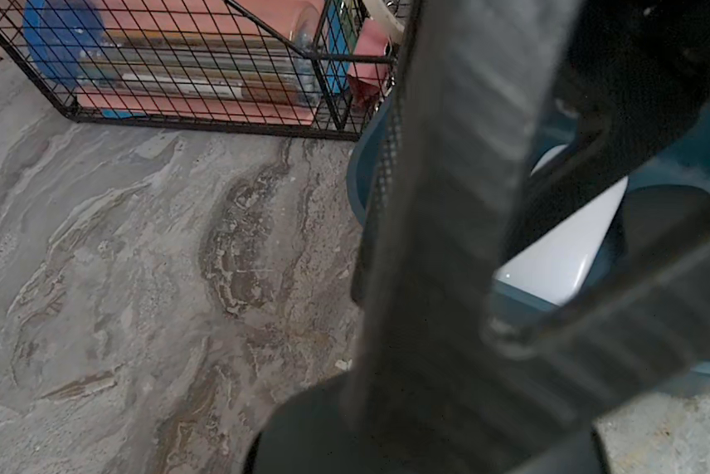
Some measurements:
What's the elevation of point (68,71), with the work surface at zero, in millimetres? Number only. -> 39
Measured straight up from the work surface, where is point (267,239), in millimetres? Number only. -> 0
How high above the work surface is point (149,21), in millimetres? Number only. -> 38
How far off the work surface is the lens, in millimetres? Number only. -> 306
